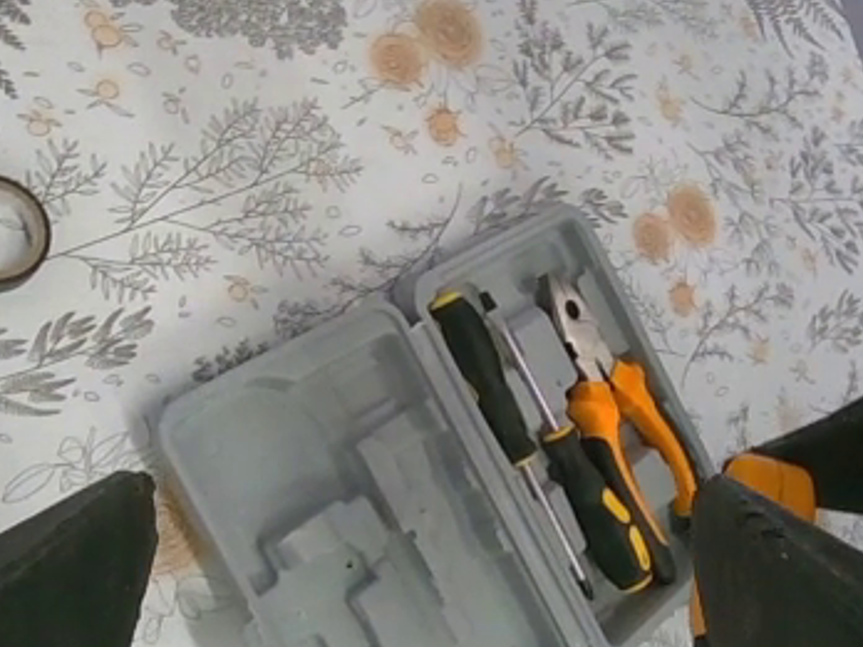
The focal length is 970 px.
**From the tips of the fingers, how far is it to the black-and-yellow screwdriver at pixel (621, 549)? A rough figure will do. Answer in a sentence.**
The separation between the fingertips and the black-and-yellow screwdriver at pixel (621, 549) measures 317 millimetres.

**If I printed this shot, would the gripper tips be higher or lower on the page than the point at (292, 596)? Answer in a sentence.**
The gripper tips are higher in the shot.

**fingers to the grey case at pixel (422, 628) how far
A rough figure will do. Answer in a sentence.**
Distance from the claw tips to the grey case is estimated at 265 millimetres.

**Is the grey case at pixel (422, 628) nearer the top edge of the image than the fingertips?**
No.

